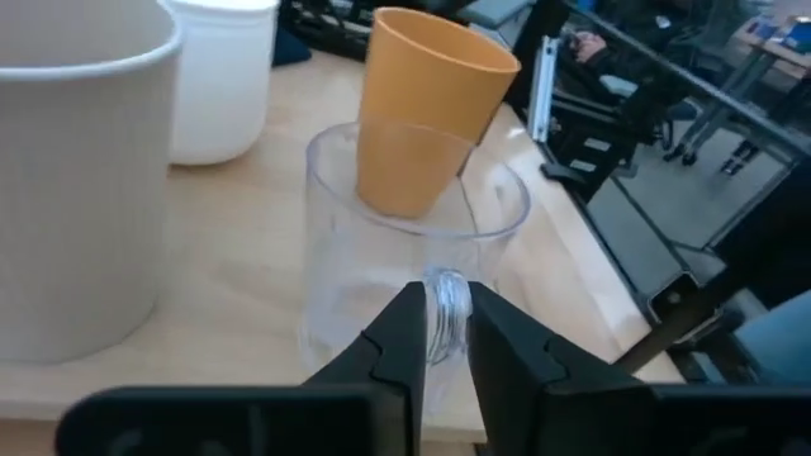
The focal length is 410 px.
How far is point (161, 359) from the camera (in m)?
0.147
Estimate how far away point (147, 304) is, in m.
0.153
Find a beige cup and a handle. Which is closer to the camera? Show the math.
Beige cup: pixel (440, 70), depth ≈ 17.8 cm
Handle: pixel (444, 279), depth ≈ 10.4 cm
Comparison: 10.4 < 17.8
Closer to the camera: handle
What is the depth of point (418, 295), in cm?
9.5
